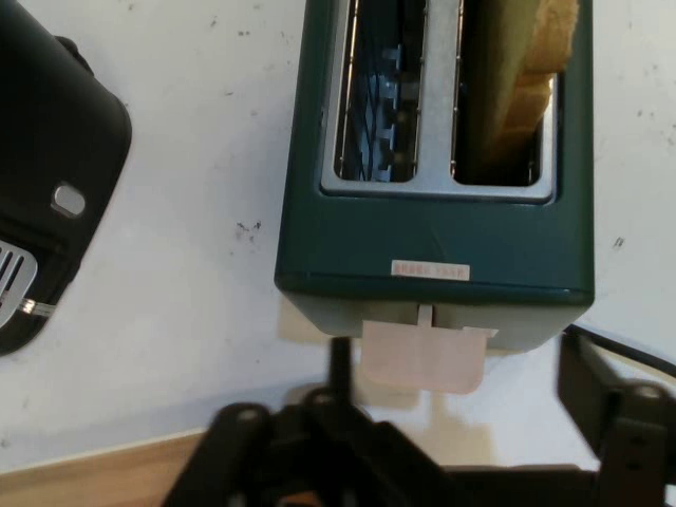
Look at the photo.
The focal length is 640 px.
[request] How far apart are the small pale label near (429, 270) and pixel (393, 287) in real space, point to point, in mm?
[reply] Straight line: 16mm.
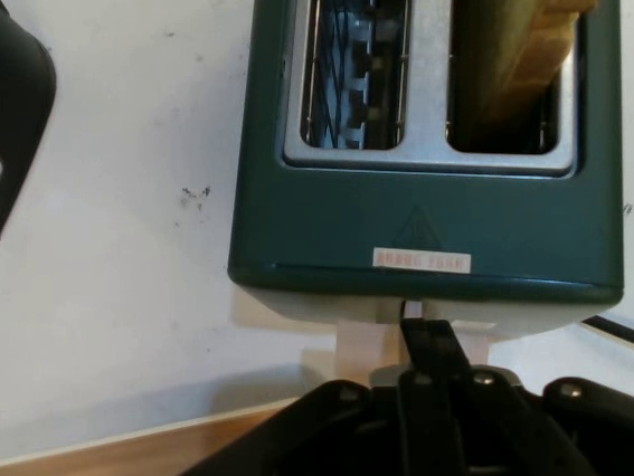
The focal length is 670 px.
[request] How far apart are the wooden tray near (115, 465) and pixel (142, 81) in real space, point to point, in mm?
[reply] Straight line: 227mm.
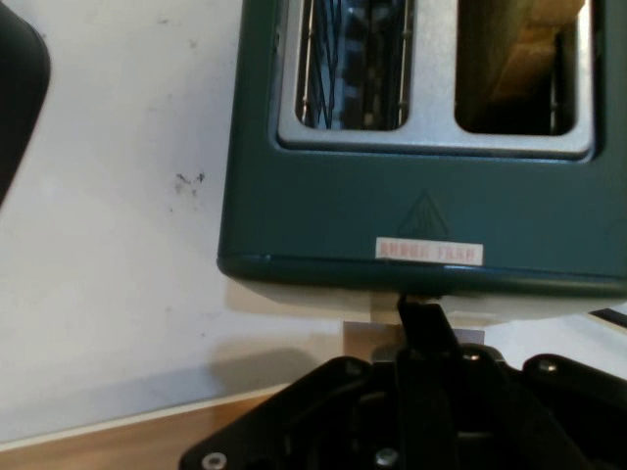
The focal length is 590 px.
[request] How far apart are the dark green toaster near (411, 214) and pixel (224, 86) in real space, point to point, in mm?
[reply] Straight line: 223mm.
